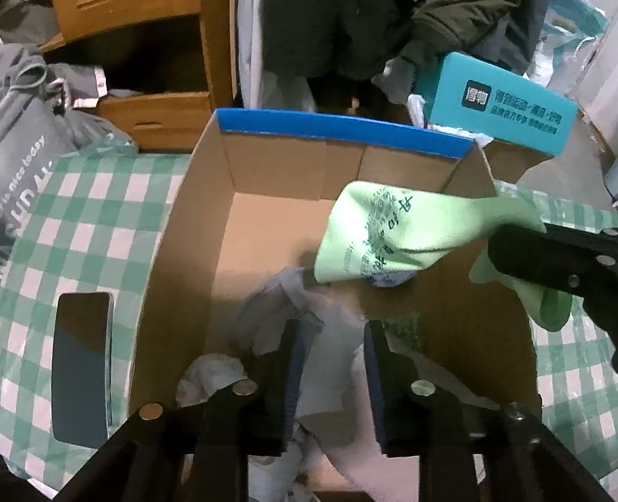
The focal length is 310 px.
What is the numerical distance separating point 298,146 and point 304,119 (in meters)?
0.031

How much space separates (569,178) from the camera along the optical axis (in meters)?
0.937

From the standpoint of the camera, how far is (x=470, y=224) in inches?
4.16

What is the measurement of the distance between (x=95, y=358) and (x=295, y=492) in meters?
0.221

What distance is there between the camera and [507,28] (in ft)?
1.221

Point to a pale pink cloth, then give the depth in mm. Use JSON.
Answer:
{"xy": [363, 418], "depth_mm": 174}

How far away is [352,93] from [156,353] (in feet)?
2.739

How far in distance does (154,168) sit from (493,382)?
15.83 inches

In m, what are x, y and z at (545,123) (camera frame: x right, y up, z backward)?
(0.464, 0.255, -0.450)

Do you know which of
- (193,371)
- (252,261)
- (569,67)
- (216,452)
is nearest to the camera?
(216,452)

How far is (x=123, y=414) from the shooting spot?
22.1 cm

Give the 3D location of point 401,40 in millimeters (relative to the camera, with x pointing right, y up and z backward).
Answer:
(163, 387, -458)

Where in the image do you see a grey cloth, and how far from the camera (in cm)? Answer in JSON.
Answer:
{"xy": [276, 306], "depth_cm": 21.0}

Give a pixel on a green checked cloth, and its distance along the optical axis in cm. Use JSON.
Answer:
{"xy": [93, 210], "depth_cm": 31.1}

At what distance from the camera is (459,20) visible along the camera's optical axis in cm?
34.4

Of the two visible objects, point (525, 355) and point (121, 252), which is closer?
point (525, 355)

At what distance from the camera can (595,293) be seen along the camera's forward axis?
2.48 inches

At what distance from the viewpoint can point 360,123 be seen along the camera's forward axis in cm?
23.1

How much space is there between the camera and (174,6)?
42.9 centimetres

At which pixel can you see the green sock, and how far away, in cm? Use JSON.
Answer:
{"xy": [405, 231], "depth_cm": 12.2}

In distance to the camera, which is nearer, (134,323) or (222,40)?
(134,323)
